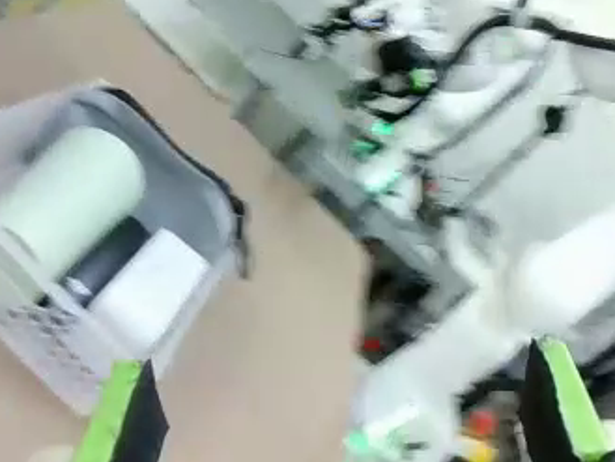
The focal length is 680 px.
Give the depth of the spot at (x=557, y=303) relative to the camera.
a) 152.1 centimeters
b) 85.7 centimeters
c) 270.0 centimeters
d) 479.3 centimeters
b
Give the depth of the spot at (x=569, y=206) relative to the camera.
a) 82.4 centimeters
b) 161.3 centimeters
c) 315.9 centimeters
c
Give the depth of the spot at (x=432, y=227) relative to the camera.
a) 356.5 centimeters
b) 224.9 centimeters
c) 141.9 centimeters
b
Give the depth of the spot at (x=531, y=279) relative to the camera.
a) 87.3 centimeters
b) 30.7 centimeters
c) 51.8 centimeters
a
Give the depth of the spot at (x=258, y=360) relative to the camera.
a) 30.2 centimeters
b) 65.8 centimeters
b
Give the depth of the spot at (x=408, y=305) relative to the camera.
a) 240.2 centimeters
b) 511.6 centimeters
a
